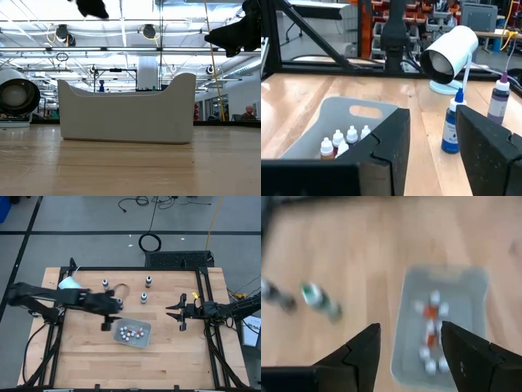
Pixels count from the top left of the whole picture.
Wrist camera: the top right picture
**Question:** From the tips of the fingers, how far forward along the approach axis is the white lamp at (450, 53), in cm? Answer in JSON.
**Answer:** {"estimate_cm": 42}

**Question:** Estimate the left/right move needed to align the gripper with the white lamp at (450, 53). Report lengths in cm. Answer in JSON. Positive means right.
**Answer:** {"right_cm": 8}

